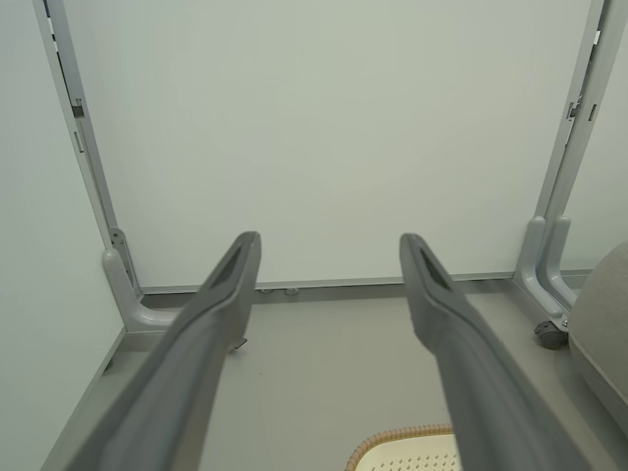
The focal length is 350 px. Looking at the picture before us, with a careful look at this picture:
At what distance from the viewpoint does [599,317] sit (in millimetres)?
573

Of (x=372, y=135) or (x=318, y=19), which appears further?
(x=372, y=135)

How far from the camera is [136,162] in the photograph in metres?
0.689

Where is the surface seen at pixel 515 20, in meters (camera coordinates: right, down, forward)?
(0.374, -0.400, 0.618)

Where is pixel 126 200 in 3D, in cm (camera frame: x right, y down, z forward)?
(-38.8, -7.3, 72.2)

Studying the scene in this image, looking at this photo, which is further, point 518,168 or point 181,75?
point 518,168

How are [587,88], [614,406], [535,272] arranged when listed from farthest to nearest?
[535,272] → [587,88] → [614,406]

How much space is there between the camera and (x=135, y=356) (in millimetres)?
750

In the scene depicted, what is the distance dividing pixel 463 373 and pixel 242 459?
621 mm

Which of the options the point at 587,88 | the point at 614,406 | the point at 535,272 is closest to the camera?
the point at 614,406

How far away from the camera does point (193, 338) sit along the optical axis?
7.4cm

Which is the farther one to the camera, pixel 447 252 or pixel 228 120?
pixel 447 252

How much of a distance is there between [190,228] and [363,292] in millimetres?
467

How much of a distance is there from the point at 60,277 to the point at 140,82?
14.18 inches

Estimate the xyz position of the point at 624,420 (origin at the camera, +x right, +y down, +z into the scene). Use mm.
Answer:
(488, 291, 525)

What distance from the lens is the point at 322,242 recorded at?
31.70 inches

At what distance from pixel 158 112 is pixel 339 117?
342 millimetres

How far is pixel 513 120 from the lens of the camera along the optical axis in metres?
0.706

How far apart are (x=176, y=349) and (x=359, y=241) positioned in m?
0.752

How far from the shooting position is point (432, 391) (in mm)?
671

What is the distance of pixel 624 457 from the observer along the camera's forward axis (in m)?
0.548

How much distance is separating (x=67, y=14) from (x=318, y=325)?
2.529 feet

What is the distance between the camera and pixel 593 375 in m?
0.589
